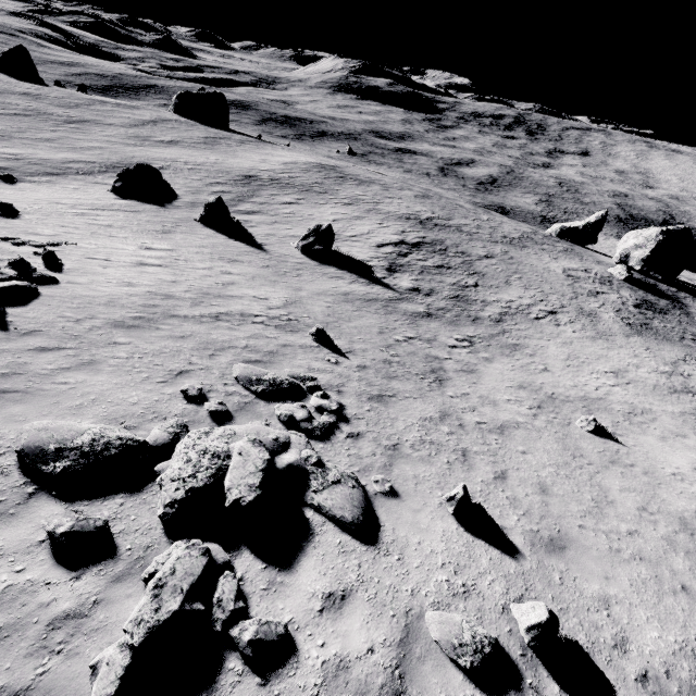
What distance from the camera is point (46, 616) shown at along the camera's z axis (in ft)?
13.9

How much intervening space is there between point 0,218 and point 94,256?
955 cm

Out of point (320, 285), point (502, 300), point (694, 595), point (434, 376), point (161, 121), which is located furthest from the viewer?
point (161, 121)

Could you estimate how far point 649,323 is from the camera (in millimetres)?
26875

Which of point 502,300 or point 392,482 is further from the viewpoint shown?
point 502,300

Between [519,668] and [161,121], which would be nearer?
[519,668]

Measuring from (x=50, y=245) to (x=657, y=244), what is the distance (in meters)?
57.4

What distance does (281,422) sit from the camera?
8.95 m

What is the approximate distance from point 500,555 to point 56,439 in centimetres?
870

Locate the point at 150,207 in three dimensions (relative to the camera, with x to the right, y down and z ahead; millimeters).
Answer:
(-16378, -11685, 28875)

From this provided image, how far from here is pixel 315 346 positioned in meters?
13.7

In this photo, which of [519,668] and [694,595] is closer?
[519,668]

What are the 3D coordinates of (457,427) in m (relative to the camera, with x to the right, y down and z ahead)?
(3.49, 2.55, 11.10)

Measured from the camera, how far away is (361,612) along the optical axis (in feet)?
17.3

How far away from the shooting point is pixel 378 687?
177 inches

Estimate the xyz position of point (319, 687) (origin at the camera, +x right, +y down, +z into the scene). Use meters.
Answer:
(-0.36, 4.23, 4.34)

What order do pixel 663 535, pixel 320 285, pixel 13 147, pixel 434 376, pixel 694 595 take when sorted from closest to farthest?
pixel 694 595 → pixel 663 535 → pixel 434 376 → pixel 320 285 → pixel 13 147

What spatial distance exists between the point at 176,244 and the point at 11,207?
10275 millimetres

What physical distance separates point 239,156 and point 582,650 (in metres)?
61.1

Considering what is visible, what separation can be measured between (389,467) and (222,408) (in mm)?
4391

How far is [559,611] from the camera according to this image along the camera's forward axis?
20.6 feet

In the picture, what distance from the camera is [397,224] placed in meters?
36.1

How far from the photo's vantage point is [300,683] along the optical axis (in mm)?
4324
